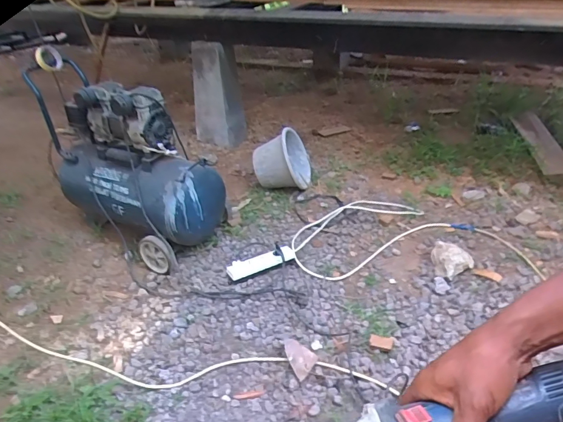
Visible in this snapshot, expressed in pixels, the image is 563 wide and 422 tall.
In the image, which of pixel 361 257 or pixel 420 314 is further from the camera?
pixel 361 257

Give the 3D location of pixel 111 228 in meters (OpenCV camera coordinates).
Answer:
(-0.649, 0.066, 1.590)

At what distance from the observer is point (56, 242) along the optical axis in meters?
1.56

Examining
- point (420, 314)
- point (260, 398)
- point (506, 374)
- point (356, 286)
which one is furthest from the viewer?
point (356, 286)

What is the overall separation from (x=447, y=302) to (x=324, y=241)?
0.48 meters

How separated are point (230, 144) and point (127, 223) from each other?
2.937 feet

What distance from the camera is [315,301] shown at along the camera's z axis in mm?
1321

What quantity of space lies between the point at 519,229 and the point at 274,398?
3.736 feet

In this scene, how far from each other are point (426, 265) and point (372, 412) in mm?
1145

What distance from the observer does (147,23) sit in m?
1.89

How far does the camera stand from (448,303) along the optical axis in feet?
4.25

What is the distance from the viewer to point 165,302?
131.5cm

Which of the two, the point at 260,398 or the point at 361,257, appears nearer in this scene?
the point at 260,398

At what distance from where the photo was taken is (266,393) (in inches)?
40.84

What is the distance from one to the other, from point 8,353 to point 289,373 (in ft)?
2.50

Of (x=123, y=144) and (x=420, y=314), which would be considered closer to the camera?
(x=420, y=314)

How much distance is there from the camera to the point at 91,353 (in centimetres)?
116.5

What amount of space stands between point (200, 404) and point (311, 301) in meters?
0.46

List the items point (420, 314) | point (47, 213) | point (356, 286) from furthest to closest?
point (47, 213), point (356, 286), point (420, 314)

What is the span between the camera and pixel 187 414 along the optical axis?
987mm

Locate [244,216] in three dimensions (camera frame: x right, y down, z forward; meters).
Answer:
(-0.154, 0.024, 1.717)

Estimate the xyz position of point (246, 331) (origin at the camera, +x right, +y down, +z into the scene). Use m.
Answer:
(-0.102, 0.349, 1.198)

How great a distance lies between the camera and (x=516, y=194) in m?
1.79
